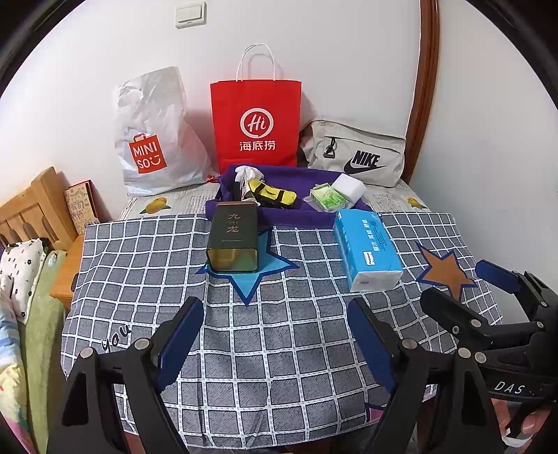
From the viewpoint, the green packet at pixel (328, 198) is farther than point (439, 328) by approximately 199 mm.
Seen from the camera, the dark green tin at pixel (233, 242) lies at a depth of 320 mm.
The z-distance from the camera to the grey Nike bag at pixel (352, 156) is 548 mm.
Measured from the camera, the closer of the checked cloth at pixel (265, 335) and the white block at pixel (348, 186) is the checked cloth.
Between the white Miniso bag at pixel (153, 136) and the blue soft tissue pack at pixel (366, 249), the object deeper in the scene is the white Miniso bag.
The distance separating the grey Nike bag at pixel (352, 156) and the dark green tin at pixel (233, 242) is roughly 437 mm.
The distance between the lens and the red paper bag at pixel (256, 127) is 498 mm.
